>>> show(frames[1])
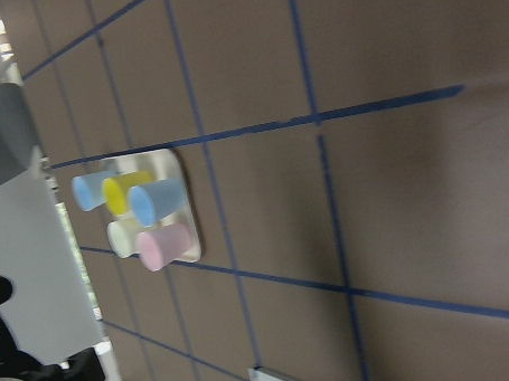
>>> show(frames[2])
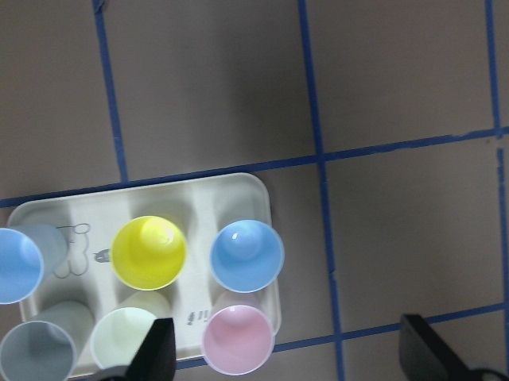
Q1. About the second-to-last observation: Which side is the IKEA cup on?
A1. left

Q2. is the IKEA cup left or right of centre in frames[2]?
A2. left

